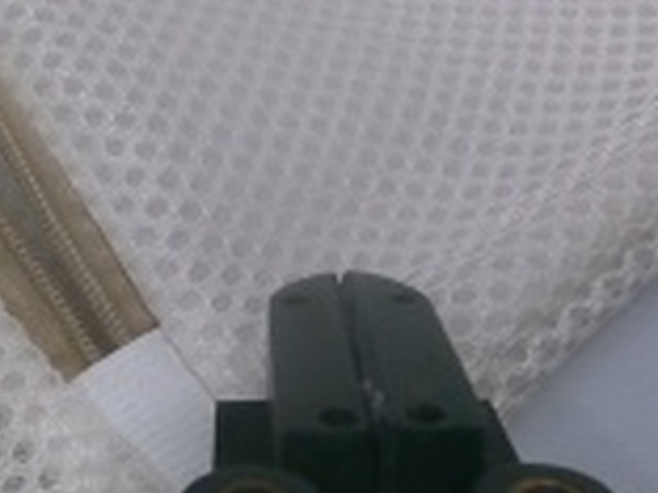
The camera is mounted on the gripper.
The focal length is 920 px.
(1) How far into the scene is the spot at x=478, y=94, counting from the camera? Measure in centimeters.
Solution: approximately 13.2 centimetres
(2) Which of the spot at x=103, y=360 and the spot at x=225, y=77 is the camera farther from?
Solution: the spot at x=225, y=77
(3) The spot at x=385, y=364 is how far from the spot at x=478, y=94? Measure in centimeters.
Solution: approximately 6.1 centimetres
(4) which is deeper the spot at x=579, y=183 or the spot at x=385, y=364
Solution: the spot at x=579, y=183
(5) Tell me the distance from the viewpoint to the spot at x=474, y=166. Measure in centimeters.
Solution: approximately 12.2 centimetres
